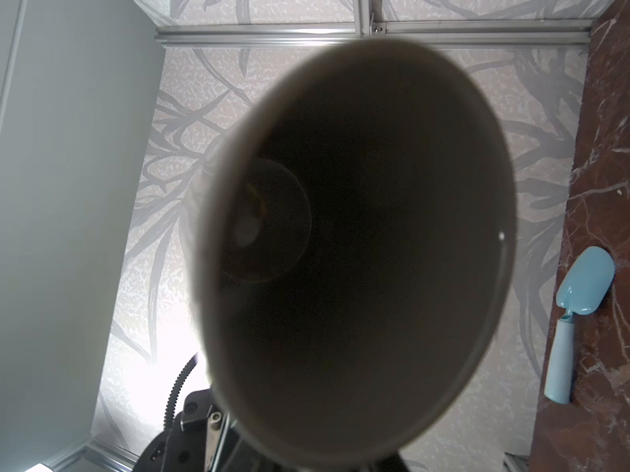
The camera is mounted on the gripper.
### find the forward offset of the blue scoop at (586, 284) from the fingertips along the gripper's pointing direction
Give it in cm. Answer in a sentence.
For the fingertips to be even with the blue scoop at (586, 284), the arm must advance 21.7 centimeters.

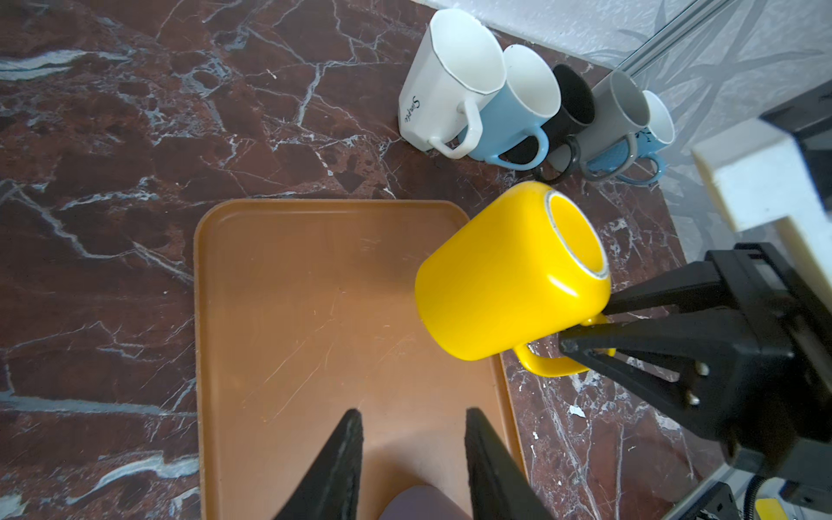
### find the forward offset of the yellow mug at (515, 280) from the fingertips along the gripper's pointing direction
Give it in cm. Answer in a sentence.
For the fingertips to be even with the yellow mug at (515, 280), the arm must advance 6.5 centimeters.

